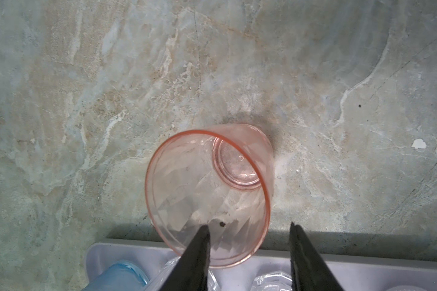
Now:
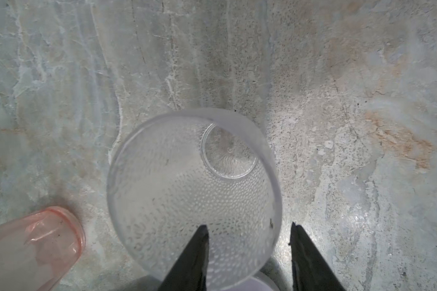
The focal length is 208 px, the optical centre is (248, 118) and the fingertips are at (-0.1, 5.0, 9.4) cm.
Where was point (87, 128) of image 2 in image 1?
[333, 58]
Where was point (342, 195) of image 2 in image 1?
out of view
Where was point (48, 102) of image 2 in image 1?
[299, 15]
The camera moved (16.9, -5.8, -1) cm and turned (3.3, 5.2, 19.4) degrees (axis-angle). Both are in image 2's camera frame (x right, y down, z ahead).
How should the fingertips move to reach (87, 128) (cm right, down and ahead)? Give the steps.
Match in image 1: (333, 58)
Lens distortion: small
With the camera's turn undone = (333, 58) rotated by (-3.3, -5.2, -19.4) degrees = (289, 52)
Disparity in x = 289 − 87 = 202 px
Pixels from centre = 289 − 248 = 41 px
Depth = (focal length × move right − pixels from centre × move ahead) / disparity = (208 × 16.9 − 41 × (-1)) / 202 = (3515.2 − (-41)) / 202 = 3556.2 / 202 = 17.6 cm
Right of the camera = (x − centre x) × depth / focal length = (87 − 248) × 17.6 / 208 = -13.6 cm
Down from the camera = (y − centre y) × depth / focal length = (128 − 118) × 17.6 / 208 = 0.8 cm
From the fingertips = (right, down, depth) − fingertips = (-13.6, 0.8, 17.6) − (-0.1, 5.0, 9.4) = (-13.5, -4.2, 8.2) cm
If I closed now, would that point be between the fingertips? no
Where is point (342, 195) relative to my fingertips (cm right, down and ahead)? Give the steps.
Match in image 1: out of view, so can't triangulate
Depth by eye ≈ 15.6 cm
Right of the camera ≈ 7.1 cm
Down from the camera ≈ 5.5 cm
From the fingertips = (right, down, depth) − fingertips = (7.1, 5.5, 15.6) − (-0.1, 5.0, 9.4) = (7.2, 0.5, 6.2) cm
If I closed now, would that point be between the fingertips? no
